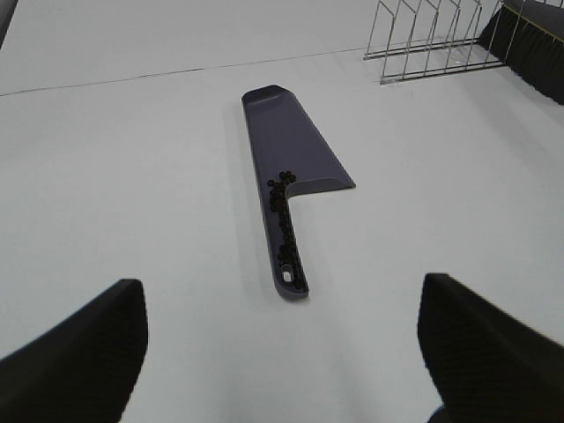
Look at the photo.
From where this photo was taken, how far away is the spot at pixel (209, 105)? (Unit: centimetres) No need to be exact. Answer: Maybe 51 centimetres.
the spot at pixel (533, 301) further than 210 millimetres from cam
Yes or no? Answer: yes
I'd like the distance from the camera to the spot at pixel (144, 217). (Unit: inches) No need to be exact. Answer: The spot at pixel (144, 217) sits about 16 inches away.
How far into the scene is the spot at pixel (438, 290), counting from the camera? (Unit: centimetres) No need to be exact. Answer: Maybe 11 centimetres.
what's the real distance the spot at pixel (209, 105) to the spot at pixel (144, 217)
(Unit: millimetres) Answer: The distance is about 172 millimetres.
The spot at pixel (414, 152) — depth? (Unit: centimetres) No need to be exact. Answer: That's 46 centimetres.
